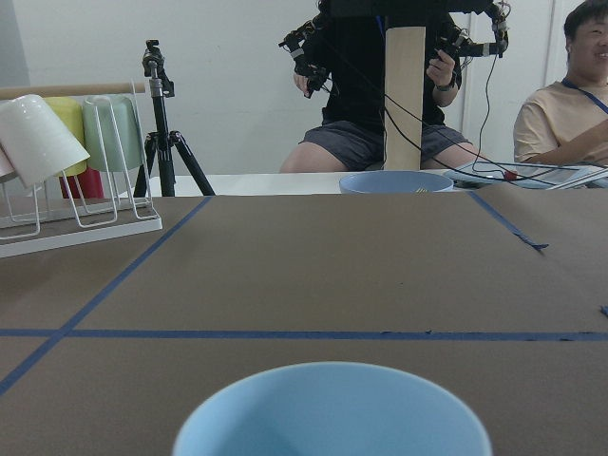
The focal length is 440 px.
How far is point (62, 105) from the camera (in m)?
0.51
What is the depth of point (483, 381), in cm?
25.8
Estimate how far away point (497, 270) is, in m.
0.40
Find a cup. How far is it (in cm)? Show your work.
Position in the image: (41, 147)
Edge pixels: (18, 97), (56, 173)
Apparent size = sqrt((56 - 18)^2 + (173 - 97)^2) = 85 px
Actual size: about 8.7 cm
Distance = focal length * actual size / apparent size = 440 * 8.7 / 85 = 45.0 cm
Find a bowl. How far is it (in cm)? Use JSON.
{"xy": [381, 180], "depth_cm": 85.3}
